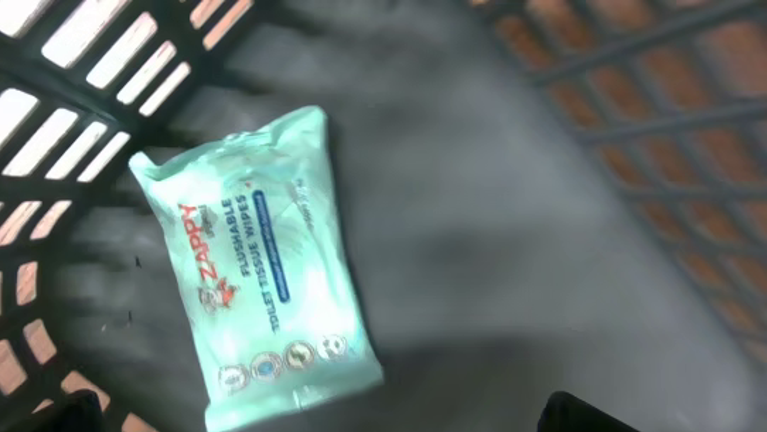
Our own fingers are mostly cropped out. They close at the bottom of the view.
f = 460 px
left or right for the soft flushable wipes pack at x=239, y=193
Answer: From what I can see, left.
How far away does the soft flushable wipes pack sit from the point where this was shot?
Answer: Somewhere near 18.5 cm.
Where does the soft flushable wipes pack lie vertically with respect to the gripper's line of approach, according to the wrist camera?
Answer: Looks like 1.3 cm up.
